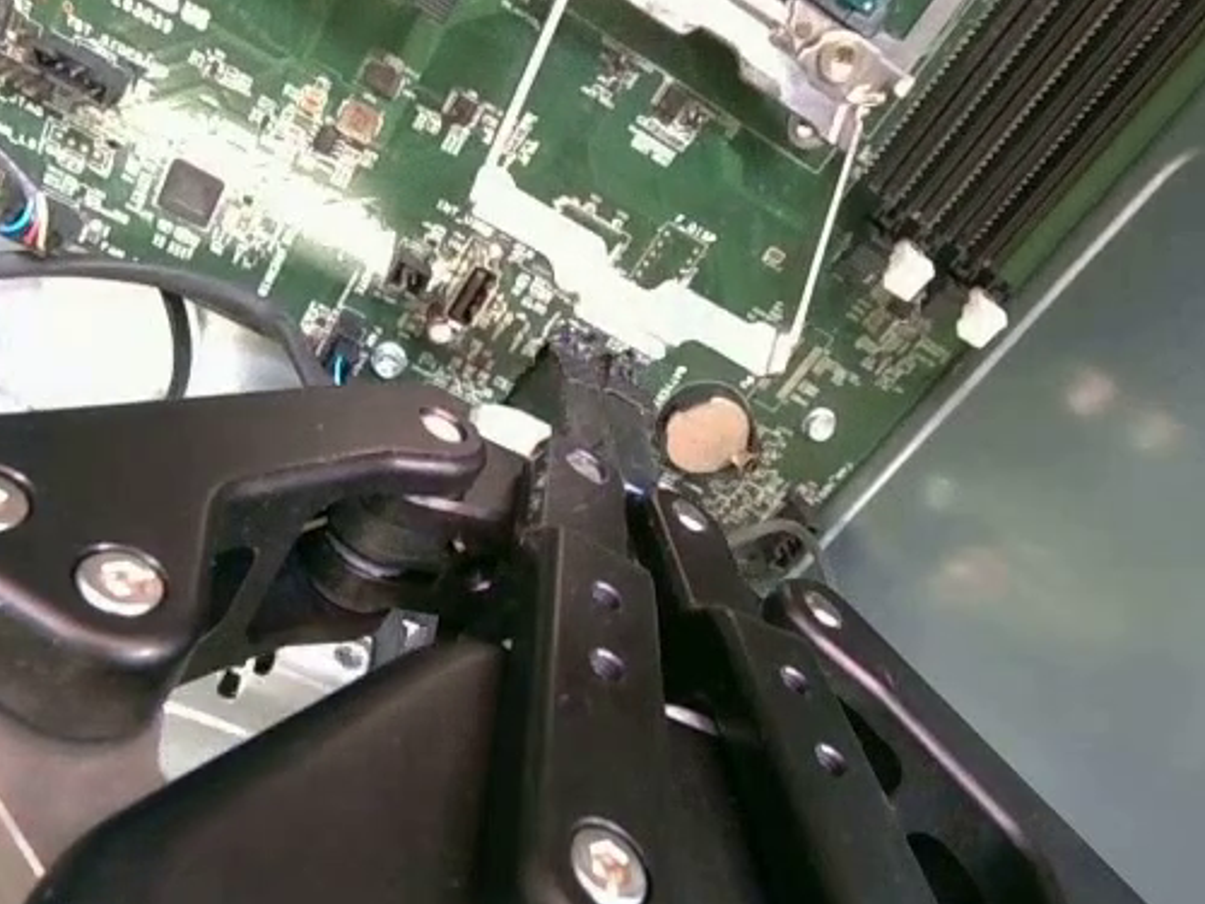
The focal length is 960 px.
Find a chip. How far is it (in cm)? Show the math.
Position in the image: (191, 191)
Edge pixels: (162, 182), (218, 204)
Apparent span = √((218 − 162)² + (204 − 182)²) = 60 px
Real span ≈ 1.2 cm
Depth = focal length × real span ÷ apparent span = 960 × 1.2 ÷ 60 = 19.2 cm
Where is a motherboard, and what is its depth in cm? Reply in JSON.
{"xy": [769, 136], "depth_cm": 18.9}
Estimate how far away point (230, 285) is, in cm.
19.4
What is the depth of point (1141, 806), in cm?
14.0
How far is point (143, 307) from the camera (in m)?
0.22
